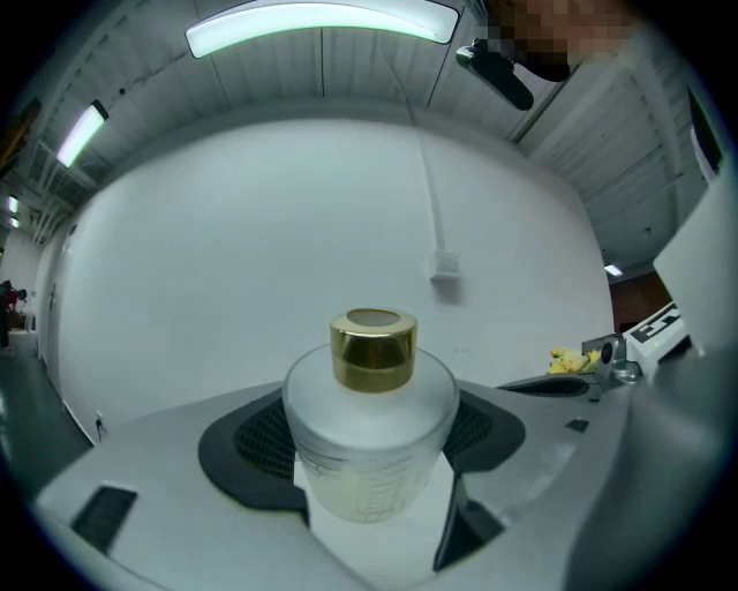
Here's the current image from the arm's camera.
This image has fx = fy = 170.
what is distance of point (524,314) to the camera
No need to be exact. ~0.58 m.
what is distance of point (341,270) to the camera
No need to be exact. ~0.51 m.
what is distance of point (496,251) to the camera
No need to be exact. ~0.61 m.
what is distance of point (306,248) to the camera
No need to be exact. ~0.51 m.
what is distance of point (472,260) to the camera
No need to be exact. ~0.58 m.
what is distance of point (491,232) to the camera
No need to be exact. ~0.63 m.
